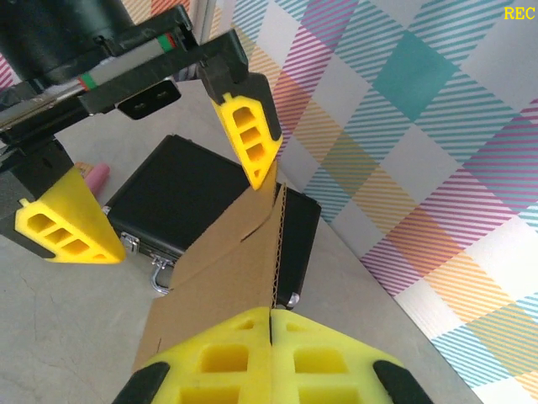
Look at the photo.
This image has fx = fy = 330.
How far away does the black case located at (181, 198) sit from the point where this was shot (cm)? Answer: 49.2 cm
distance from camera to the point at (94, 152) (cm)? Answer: 57.5 cm
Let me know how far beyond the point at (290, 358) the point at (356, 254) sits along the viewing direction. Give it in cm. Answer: 56.1 cm
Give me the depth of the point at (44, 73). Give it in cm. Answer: 13.2 cm
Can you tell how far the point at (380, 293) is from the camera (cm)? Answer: 58.6 cm
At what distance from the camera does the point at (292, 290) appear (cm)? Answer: 45.8 cm
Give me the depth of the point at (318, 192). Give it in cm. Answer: 65.3 cm
